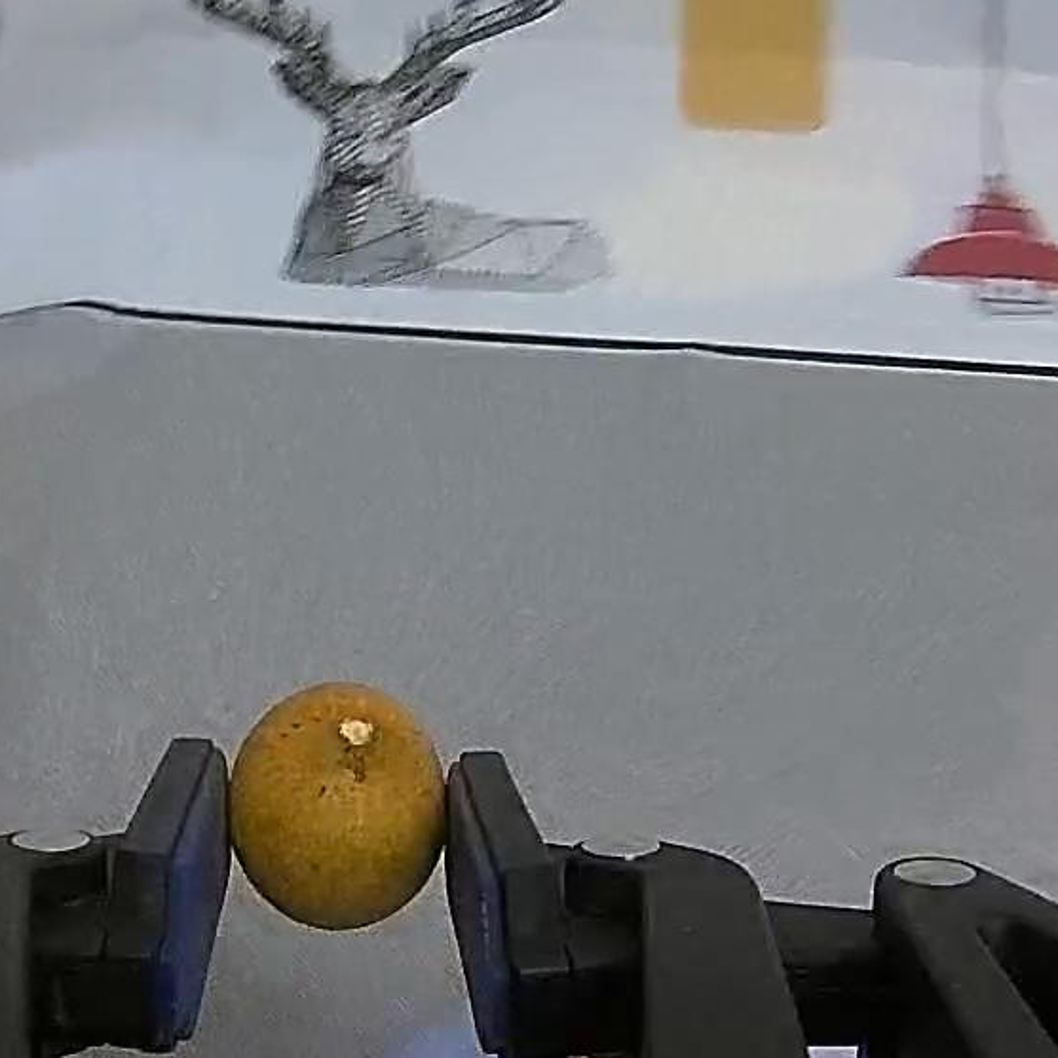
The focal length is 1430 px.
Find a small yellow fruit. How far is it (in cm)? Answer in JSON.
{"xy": [337, 798], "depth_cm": 12.6}
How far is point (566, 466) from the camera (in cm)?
43.7
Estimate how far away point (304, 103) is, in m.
0.577
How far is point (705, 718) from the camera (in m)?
0.354
